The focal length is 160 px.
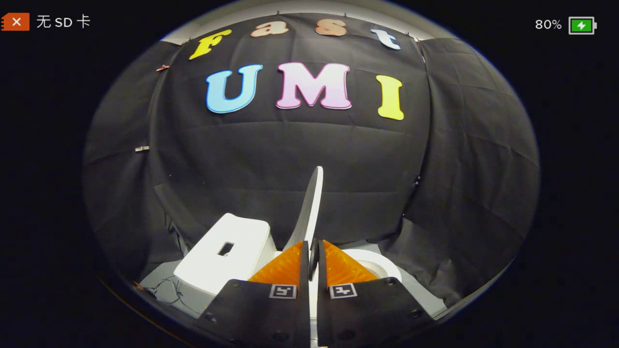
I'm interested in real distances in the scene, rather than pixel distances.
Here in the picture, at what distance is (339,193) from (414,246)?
761 millimetres

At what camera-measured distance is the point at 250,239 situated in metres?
0.43

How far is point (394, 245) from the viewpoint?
3.278 feet

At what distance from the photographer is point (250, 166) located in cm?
74.7

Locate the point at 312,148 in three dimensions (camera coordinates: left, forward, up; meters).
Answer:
(0.005, 0.748, 0.176)

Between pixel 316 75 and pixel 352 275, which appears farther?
pixel 316 75

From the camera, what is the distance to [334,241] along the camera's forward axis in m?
0.97

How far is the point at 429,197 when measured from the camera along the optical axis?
0.84 metres

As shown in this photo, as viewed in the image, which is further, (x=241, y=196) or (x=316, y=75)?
(x=241, y=196)

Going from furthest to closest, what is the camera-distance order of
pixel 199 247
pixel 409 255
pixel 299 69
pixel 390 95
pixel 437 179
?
pixel 409 255 → pixel 437 179 → pixel 390 95 → pixel 299 69 → pixel 199 247

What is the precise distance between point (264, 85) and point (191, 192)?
803mm

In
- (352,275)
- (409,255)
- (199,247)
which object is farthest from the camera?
(409,255)

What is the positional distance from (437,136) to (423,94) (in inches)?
12.79

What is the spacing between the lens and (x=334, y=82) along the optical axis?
652 millimetres

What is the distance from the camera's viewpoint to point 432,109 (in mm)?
715

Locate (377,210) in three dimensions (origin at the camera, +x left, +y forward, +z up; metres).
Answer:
(-0.402, 0.920, -0.211)

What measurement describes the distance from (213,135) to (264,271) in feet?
2.68

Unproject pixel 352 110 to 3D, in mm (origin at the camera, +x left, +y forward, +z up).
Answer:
(-193, 705, 403)

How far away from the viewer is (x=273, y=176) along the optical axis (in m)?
0.78

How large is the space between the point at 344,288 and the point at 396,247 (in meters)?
1.22

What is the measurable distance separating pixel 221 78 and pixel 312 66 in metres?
0.49

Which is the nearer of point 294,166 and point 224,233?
point 224,233

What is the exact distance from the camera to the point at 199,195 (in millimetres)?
759
